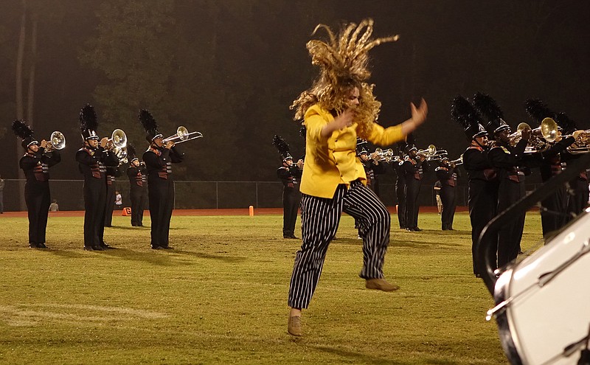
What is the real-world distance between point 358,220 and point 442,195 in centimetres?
1713

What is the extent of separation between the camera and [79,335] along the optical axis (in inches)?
238

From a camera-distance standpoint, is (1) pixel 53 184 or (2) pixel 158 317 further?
(1) pixel 53 184

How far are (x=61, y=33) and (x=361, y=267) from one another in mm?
37034

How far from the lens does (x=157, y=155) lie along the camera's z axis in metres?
14.7

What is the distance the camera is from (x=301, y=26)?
1946 inches

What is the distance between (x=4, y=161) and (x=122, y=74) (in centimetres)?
731

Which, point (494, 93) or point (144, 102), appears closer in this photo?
point (144, 102)

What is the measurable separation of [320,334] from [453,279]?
4111 millimetres

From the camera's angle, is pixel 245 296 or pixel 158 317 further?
pixel 245 296

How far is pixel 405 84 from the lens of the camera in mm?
52000

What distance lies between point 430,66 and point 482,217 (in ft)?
144

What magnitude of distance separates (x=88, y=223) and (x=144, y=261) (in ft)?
8.83

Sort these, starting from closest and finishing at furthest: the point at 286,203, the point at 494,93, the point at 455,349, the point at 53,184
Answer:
the point at 455,349 < the point at 286,203 < the point at 53,184 < the point at 494,93

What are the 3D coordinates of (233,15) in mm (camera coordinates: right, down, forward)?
(-3431, -9287, 48281)

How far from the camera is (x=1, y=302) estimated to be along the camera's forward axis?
7.85 meters

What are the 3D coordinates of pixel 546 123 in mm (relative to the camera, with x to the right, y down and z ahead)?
(3041, -712, 10461)

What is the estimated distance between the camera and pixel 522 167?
1008 centimetres

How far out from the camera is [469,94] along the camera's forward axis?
50312mm

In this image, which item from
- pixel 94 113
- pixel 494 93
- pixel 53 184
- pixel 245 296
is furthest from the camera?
pixel 494 93

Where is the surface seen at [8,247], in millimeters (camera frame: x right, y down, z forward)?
(-5035, 1140, 15227)

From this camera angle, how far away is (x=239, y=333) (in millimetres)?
6102

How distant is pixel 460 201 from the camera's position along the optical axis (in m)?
44.4
